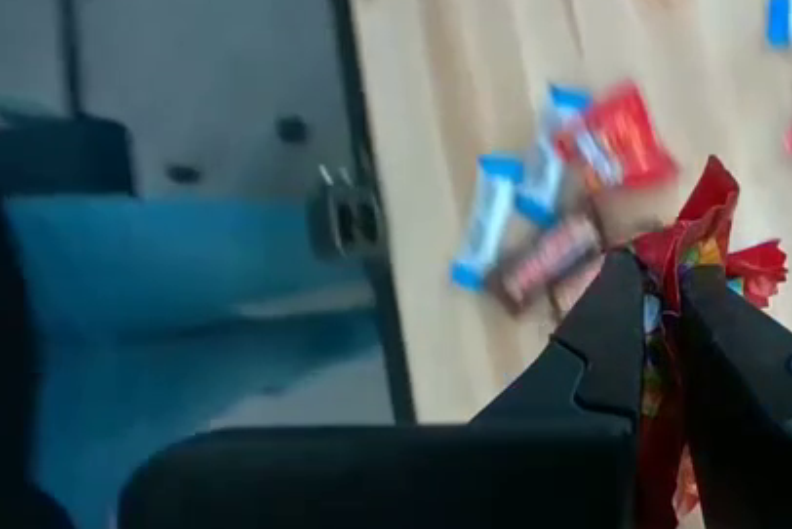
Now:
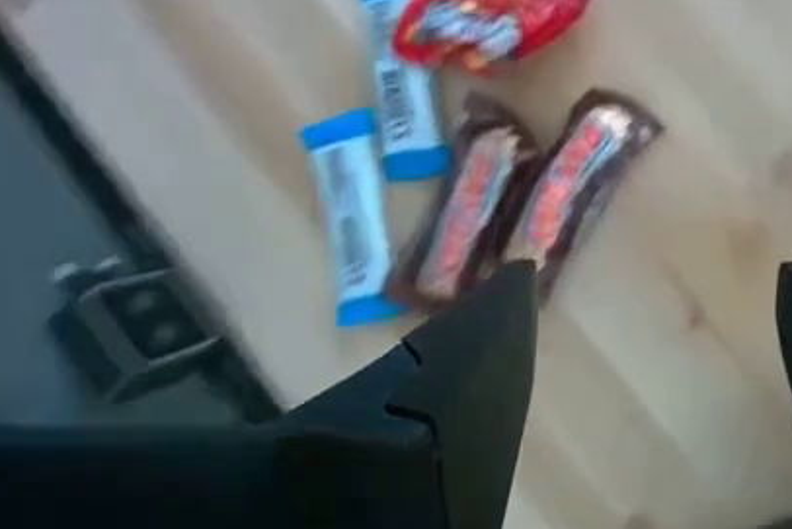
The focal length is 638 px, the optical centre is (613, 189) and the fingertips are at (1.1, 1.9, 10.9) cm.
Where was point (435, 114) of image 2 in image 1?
[557, 189]
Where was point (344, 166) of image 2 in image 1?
[494, 188]
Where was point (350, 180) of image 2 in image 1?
[493, 198]
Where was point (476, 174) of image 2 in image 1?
[562, 236]
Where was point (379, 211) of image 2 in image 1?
[500, 225]
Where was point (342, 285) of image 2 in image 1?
[462, 255]
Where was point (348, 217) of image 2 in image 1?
[481, 220]
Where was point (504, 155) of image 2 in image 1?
[581, 233]
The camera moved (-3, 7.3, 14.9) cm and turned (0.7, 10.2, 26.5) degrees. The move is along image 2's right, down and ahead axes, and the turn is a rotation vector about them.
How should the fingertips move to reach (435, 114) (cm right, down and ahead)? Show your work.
In image 1: (557, 189)
Lens distortion: small
Without the rotation = (557, 189) rotated by (-0.7, -10.2, -26.5) degrees = (452, 249)
Parallax in y = 249 − 114 = 135 px
Pixels from centre = 249 − 189 = 60 px
Depth = (focal length × move down − pixels from centre × move ahead) ÷ parallax = (638 × 7.3 − 60 × 14.9) ÷ 135 = (4657.4 − 894) ÷ 135 = 3763.4 ÷ 135 = 27.9 cm
Right of the camera = (x − centre x) × depth ÷ focal length = (435 − 613) × 27.9 ÷ 638 = -7.8 cm
Down from the camera = (y − centre y) × depth ÷ focal length = (114 − 189) × 27.9 ÷ 638 = -3.3 cm
From the fingertips = (right, down, depth) − fingertips = (-7.8, -3.3, 27.9) − (1.1, 1.9, 10.9) = (-8.9, -5.2, 17.0) cm
Between the fingers? no
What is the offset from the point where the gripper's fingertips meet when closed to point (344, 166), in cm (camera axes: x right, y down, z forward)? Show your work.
In image 1: (494, 188)
Lens distortion: small
Without the rotation = (494, 188) rotated by (-0.7, -10.2, -26.5) degrees = (390, 278)
Parallax in y = 278 − 166 = 112 px
Pixels from centre = 278 − 189 = 89 px
Depth = (focal length × move down − pixels from centre × move ahead) ÷ parallax = (638 × 7.3 − 89 × 14.9) ÷ 112 = (4657.4 − 1326.1) ÷ 112 = 3331.3 ÷ 112 = 29.7 cm
Right of the camera = (x − centre x) × depth ÷ focal length = (344 − 613) × 29.7 ÷ 638 = -12.5 cm
Down from the camera = (y − centre y) × depth ÷ focal length = (166 − 189) × 29.7 ÷ 638 = -1.1 cm
From the fingertips = (right, down, depth) − fingertips = (-12.5, -1.1, 29.7) − (1.1, 1.9, 10.9) = (-13.6, -3.0, 18.8) cm
Between the fingers? no
